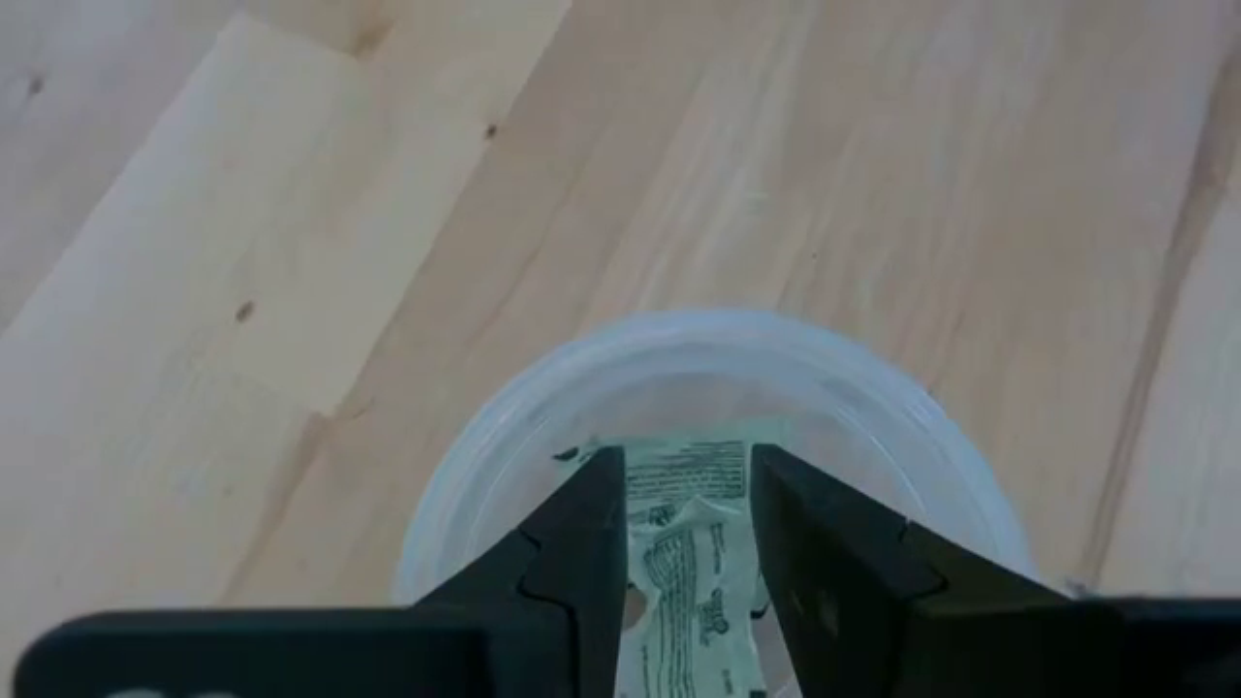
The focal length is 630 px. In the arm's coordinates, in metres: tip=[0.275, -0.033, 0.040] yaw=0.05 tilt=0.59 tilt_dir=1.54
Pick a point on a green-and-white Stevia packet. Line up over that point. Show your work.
Green-and-white Stevia packet: pixel (687, 563)
Spot straight below the gripper: (656, 480)
Gap right in the image ≈ 0.005 m
Gap up in the image ≈ -0.018 m
Image right, in the arm's axes = (cos(yaw), sin(yaw)) = (cos(0.05), sin(0.05)) = (0.999, 0.050)
Image up, in the arm's axes = (-sin(yaw), cos(yaw)) = (-0.050, 0.999)
Move = gap right × image right + gap up × image up = 0.005 × (0.999, 0.050) + (-0.018) × (-0.050, 0.999) = (0.006, -0.018) m
New position = tip + move = (0.275, -0.033) + (0.006, -0.018) = (0.281, -0.051) m
Distance to move = √(0.006² + (-0.018)²) = 0.019 m
Lined up to begin with (within 0.02 m)? 0.019 < 0.02, so yes
